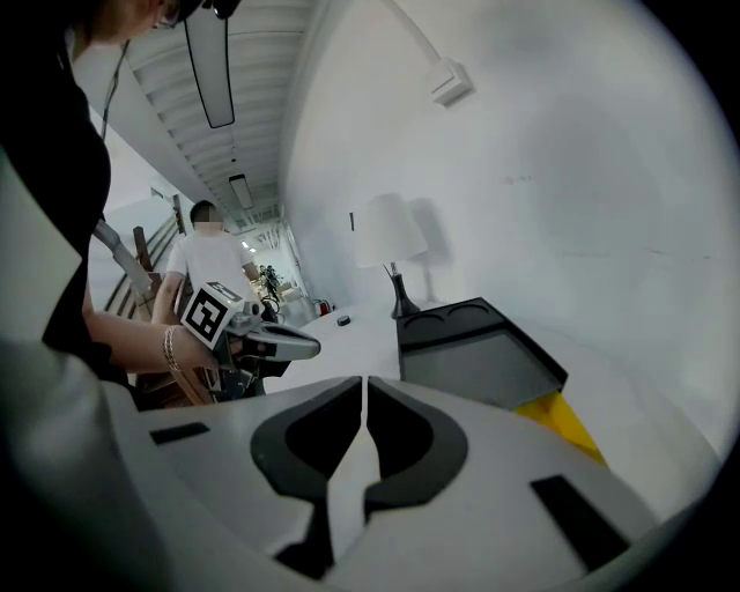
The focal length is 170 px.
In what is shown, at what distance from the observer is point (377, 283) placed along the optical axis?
3.003 ft

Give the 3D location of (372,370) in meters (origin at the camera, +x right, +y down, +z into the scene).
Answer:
(0.012, 0.171, 0.361)

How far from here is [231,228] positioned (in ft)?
11.37

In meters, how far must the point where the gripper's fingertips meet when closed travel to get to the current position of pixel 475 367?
0.20

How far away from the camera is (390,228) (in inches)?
16.18

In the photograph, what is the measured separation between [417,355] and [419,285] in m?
0.40

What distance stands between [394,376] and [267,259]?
14.660ft

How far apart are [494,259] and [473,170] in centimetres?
21.4

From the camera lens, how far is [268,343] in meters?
0.21

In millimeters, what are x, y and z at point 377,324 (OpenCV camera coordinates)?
(33, 105, 563)

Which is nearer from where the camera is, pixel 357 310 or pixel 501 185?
pixel 501 185

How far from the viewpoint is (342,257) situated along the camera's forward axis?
3.944 feet

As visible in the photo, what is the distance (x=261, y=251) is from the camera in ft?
12.77

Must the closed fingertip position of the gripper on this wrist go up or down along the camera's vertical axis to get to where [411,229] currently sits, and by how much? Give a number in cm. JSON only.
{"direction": "up", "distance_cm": 21.3}

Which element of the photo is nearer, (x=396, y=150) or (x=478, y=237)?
(x=478, y=237)

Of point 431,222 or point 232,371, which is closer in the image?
point 232,371

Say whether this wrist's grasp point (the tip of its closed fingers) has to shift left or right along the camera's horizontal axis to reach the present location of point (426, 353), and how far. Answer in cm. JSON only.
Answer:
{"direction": "right", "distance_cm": 10.5}

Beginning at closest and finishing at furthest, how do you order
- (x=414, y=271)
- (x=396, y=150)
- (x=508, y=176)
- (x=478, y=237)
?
(x=508, y=176) → (x=478, y=237) → (x=396, y=150) → (x=414, y=271)

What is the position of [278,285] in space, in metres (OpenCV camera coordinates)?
(-2.052, -0.166, 3.762)

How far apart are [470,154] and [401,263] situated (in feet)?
1.43

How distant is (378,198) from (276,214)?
4303 mm

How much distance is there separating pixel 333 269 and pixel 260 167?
2.18m

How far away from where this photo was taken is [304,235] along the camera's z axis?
2.02 meters

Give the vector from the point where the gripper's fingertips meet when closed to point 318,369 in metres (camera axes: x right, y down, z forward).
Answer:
(-0.118, 0.145, 0.310)

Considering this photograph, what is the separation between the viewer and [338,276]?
1454mm

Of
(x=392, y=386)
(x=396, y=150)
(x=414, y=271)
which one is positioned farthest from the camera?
(x=414, y=271)

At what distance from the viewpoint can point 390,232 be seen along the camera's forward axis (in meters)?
0.41
